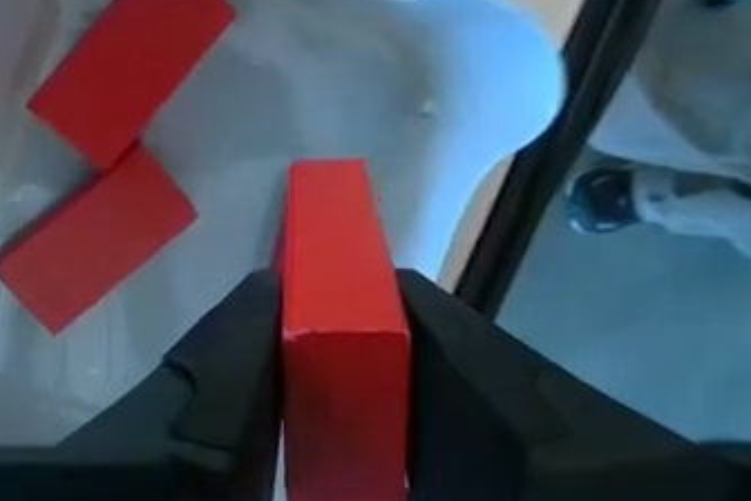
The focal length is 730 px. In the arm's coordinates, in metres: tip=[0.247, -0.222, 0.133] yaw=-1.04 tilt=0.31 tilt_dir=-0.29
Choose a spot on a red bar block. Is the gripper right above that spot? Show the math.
Red bar block: pixel (343, 312)
Where the gripper would land: (211, 180)
Offset right in the picture ≈ -0.007 m, ignoring height (the point only appears right of the landing spot because of the viewpoint)
Offset up in the picture ≈ 0.006 m, ignoring height (the point only appears below the landing spot because of the viewpoint)
Picture right, in the arm's axes = (cos(yaw), sin(yaw)) = (cos(-1.04), sin(-1.04)) = (0.506, -0.862)
Picture up, in the arm's axes = (-sin(yaw), cos(yaw)) = (0.862, 0.506)
Move = offset right × picture right + offset up × picture up = -0.007 × (0.506, -0.862) + 0.006 × (0.862, 0.506) = (0.002, 0.009) m
Goal = tip + move = (0.247, -0.222) + (0.002, 0.009) = (0.249, -0.213) m
Length of the move = √(0.002² + 0.009²) = 0.009 m
Lined up (within 0.02 m)? 0.009 < 0.02, so yes
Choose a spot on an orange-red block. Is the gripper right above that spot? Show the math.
Orange-red block: pixel (103, 231)
Where the gripper would land: (211, 180)
Offset right in the picture ≈ -0.036 m
Offset up in the picture ≈ -0.012 m
Picture right, in the arm's axes = (cos(yaw), sin(yaw)) = (cos(-1.04), sin(-1.04)) = (0.506, -0.862)
Picture up, in the arm's axes = (-sin(yaw), cos(yaw)) = (0.862, 0.506)
Move = offset right × picture right + offset up × picture up = -0.036 × (0.506, -0.862) + (-0.012) × (0.862, 0.506) = (-0.029, 0.025) m
Goal = tip + move = (0.247, -0.222) + (-0.029, 0.025) = (0.218, -0.197) m
Length of the move = √((-0.029)² + 0.025²) = 0.038 m
Lined up (within 0.02 m)? 0.038 ≥ 0.02, so no
